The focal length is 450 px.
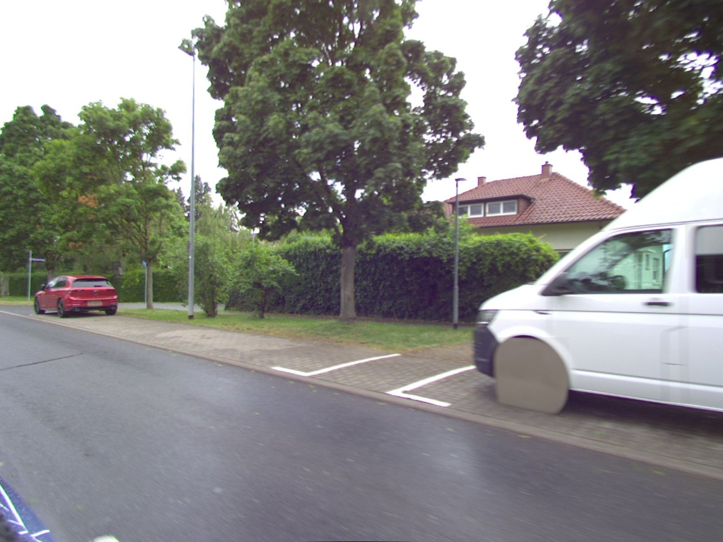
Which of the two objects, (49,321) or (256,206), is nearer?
(256,206)

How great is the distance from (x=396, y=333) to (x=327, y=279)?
729 cm

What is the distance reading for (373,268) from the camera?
52.9 ft

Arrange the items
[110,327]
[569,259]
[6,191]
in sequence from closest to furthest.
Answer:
[569,259]
[110,327]
[6,191]

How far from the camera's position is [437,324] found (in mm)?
13909

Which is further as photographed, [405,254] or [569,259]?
[405,254]

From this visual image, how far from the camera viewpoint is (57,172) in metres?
18.5

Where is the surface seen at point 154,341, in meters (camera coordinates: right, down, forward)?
(-4.50, 1.49, 9.83)

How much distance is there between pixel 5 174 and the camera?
87.9 ft

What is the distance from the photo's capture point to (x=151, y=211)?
62.0ft

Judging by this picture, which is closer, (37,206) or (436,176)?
(436,176)

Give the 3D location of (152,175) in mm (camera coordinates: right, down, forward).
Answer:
(-9495, -4205, 20516)

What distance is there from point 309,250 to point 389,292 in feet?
12.9

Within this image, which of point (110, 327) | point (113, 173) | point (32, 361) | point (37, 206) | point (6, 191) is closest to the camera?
point (32, 361)

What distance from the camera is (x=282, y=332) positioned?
11304 millimetres

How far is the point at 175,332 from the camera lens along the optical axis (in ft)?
36.4

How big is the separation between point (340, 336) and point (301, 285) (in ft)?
29.4

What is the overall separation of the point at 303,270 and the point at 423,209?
27.7 ft

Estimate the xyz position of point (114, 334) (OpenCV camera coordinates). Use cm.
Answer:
(-600, 151, 1097)

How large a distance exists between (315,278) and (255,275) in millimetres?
3471

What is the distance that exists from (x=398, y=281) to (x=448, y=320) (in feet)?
7.19

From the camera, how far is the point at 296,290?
19.2 metres

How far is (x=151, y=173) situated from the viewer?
2005cm
